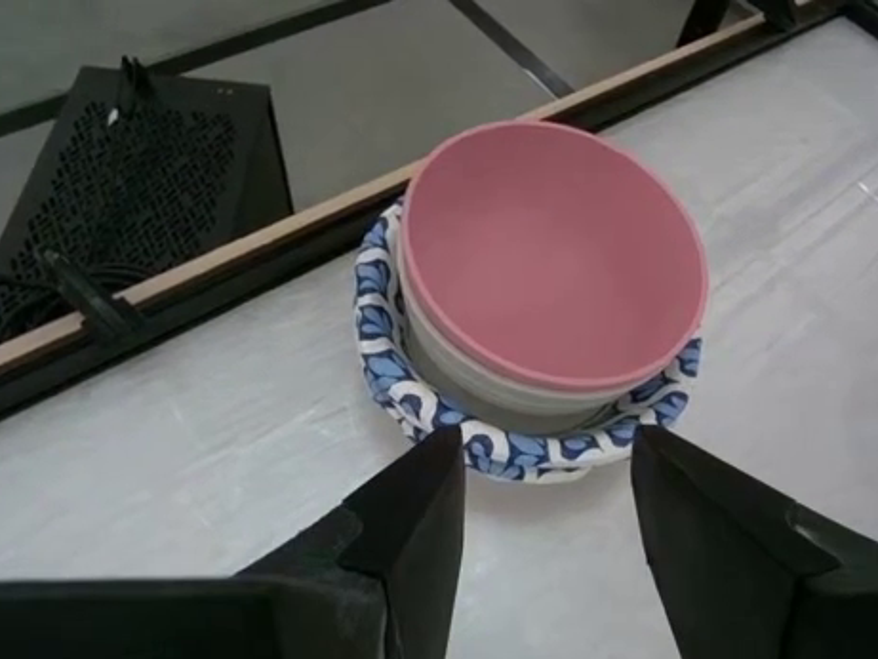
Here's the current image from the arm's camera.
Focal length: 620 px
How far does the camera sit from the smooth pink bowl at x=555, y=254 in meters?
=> 0.323 meters
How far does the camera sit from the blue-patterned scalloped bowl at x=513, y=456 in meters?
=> 0.278 meters
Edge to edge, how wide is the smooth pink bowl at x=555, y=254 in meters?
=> 0.143 meters
